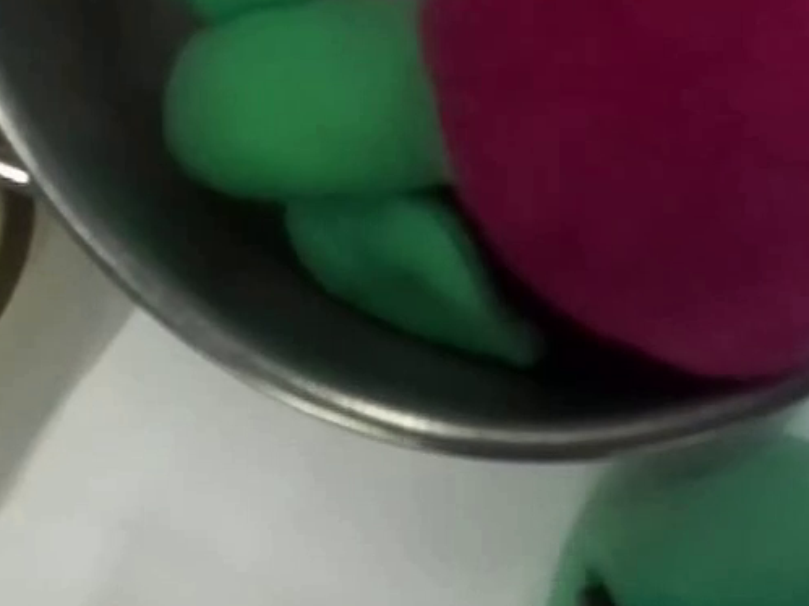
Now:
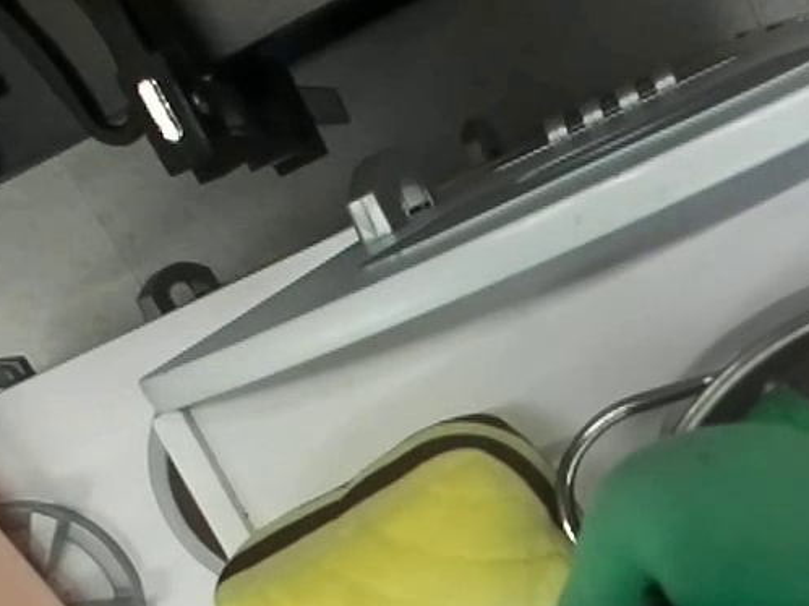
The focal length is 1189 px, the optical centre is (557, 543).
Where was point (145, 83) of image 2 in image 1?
out of view
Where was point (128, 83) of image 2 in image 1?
out of view
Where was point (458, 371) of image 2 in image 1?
out of view
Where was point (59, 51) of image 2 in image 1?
out of view
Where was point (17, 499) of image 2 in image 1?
out of view
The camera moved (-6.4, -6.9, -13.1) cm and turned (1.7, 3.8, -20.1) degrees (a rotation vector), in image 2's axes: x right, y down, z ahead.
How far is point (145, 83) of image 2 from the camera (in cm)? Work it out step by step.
In image 1: out of view, so can't triangulate
Estimated depth ≈ 35.5 cm
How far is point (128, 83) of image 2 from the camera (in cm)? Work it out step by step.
In image 1: out of view, so can't triangulate
Estimated depth ≈ 36.0 cm
